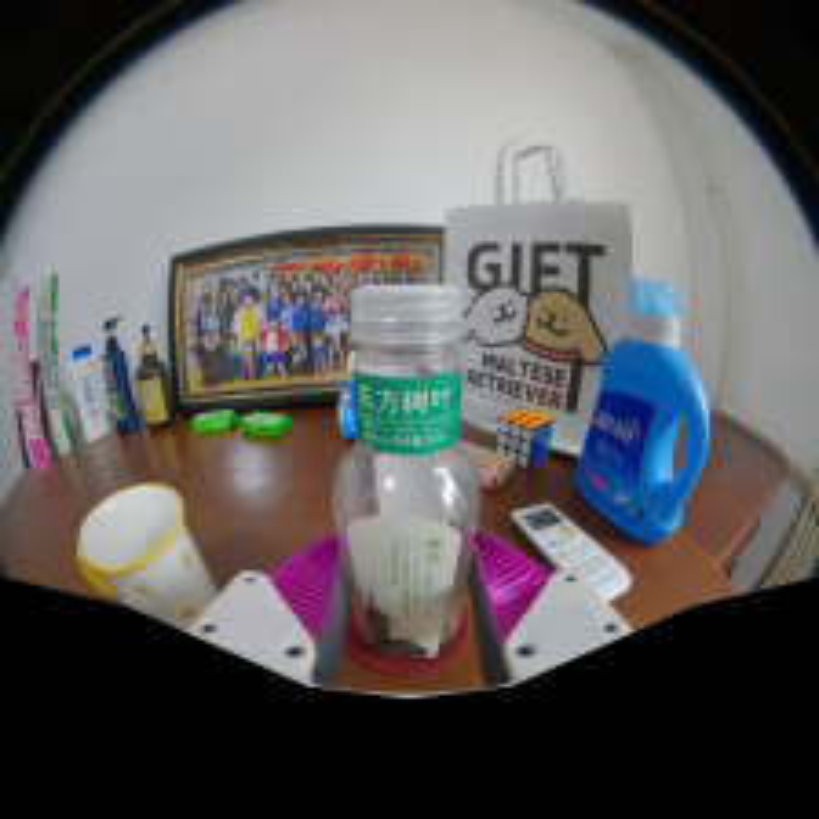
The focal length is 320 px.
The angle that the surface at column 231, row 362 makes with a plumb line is 10 degrees.
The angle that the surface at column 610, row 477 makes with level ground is 87 degrees.
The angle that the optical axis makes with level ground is 21 degrees.
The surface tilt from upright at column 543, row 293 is 2 degrees.
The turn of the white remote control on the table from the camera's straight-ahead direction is 16 degrees.
